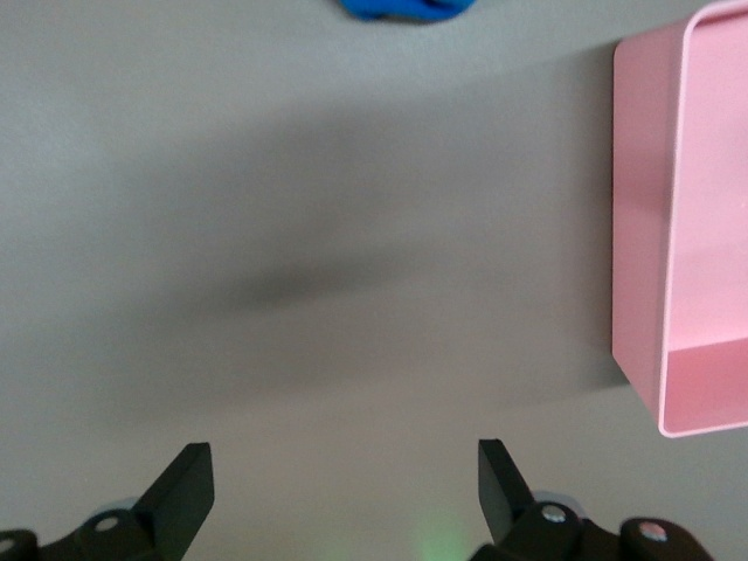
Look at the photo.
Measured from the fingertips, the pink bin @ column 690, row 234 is 39.9 cm away.
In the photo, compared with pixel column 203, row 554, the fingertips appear higher.
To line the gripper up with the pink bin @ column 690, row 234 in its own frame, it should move 30.0 cm to the right and 7.5 cm up.
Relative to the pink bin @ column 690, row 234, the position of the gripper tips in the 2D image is lower.
